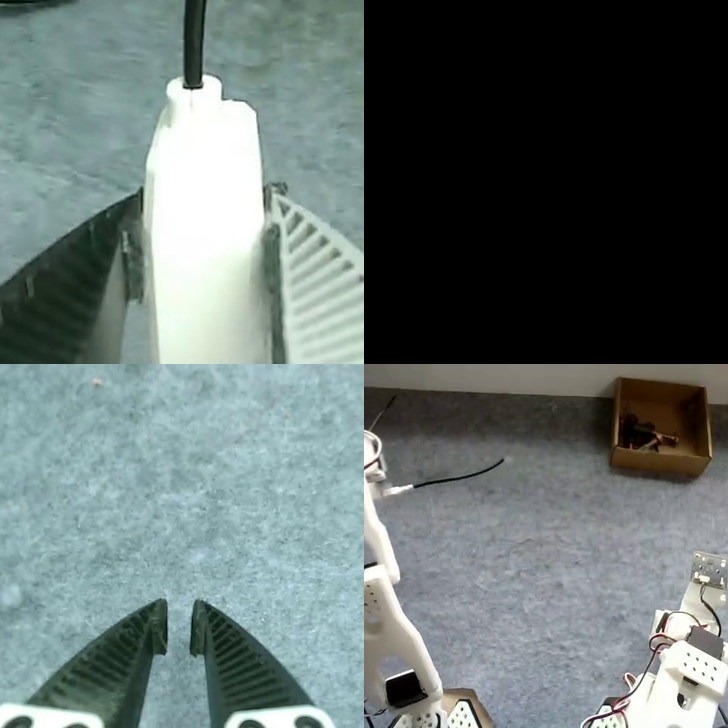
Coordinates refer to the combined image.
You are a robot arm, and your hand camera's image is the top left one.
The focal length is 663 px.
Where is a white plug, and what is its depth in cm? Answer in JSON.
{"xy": [204, 245], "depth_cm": 11.9}
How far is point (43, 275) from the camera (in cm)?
10.6
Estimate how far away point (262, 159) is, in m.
0.223
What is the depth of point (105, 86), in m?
0.224
